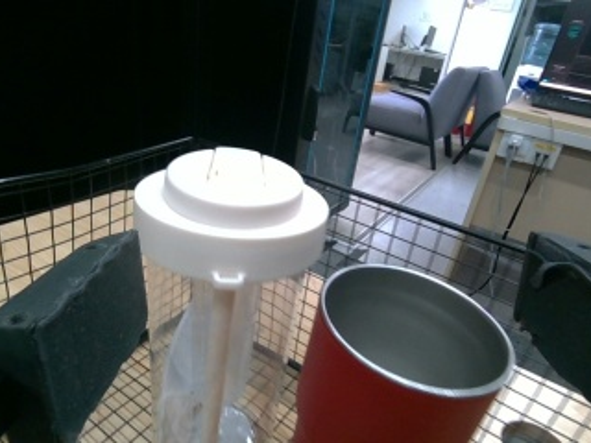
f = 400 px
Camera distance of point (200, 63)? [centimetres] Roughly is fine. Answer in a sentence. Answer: It's about 137 cm away.
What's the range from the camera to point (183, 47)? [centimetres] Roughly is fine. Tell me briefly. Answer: Somewhere near 136 cm.
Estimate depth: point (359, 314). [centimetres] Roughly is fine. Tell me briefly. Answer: Looks like 22 cm.
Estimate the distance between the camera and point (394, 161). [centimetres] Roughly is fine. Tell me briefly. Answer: Estimated at 319 cm.
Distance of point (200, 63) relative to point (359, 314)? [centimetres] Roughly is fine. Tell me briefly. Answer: Looks like 135 cm.
